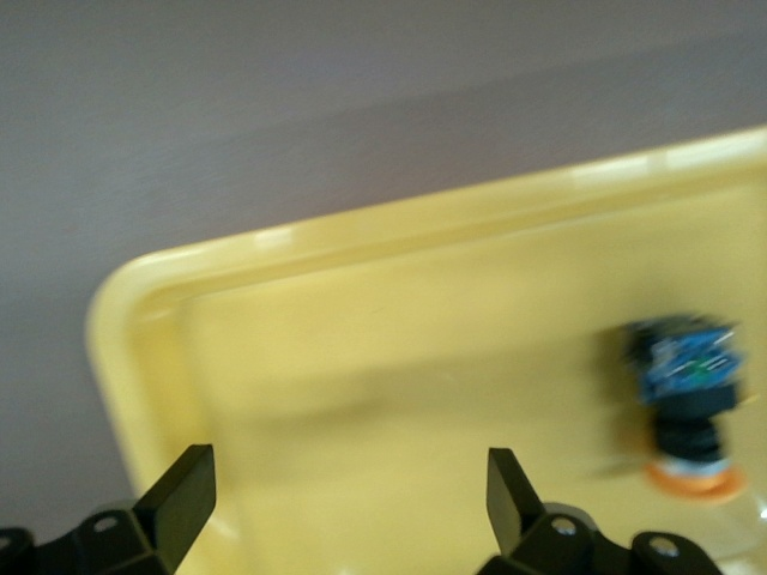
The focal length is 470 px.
To reach the yellow tray at <360, 228>, the orange-capped button at <683, 401> would have to move horizontally in the image, toward the left.
Along the image's vertical axis, the orange-capped button at <683, 401> is displaced from the yellow tray at <360, 228> in this direction: down.
